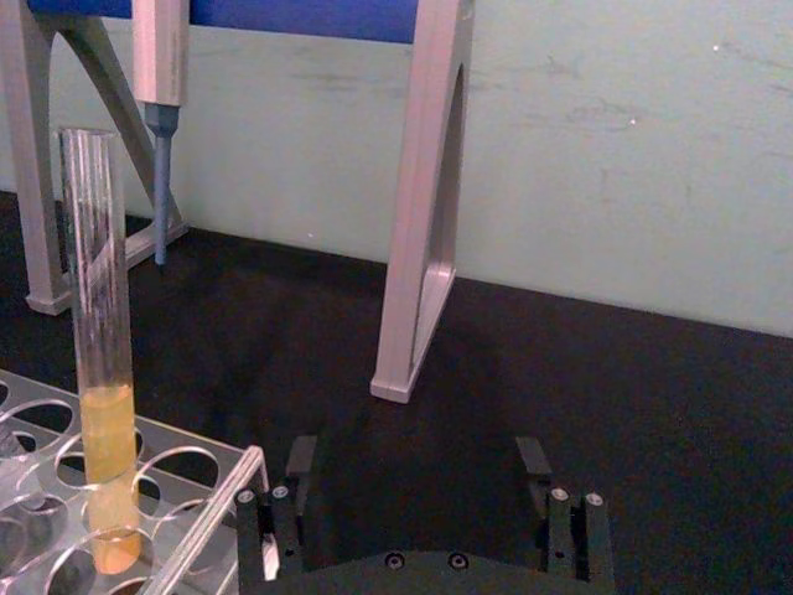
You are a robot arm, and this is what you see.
### So how long's the test tube, in inches?
5.9 inches

### What is the depth value of the test tube, in inches?
5.9 inches

